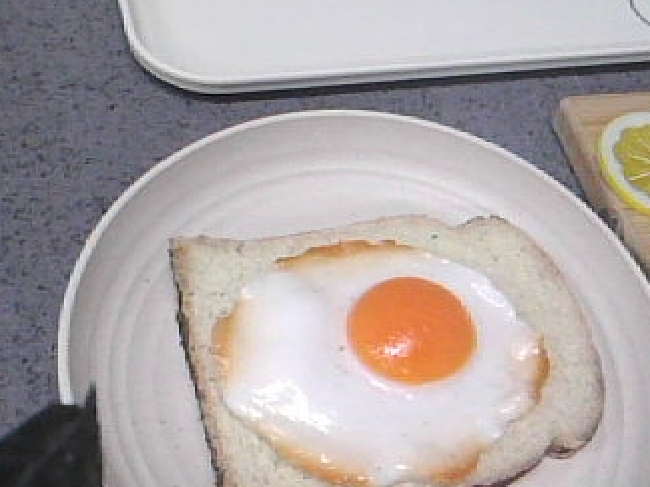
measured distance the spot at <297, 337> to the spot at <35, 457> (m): 0.211
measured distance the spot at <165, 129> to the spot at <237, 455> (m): 0.149
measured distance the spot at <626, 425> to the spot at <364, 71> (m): 0.183
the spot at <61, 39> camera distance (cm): 40.9
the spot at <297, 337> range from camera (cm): 30.8
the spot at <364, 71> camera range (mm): 419
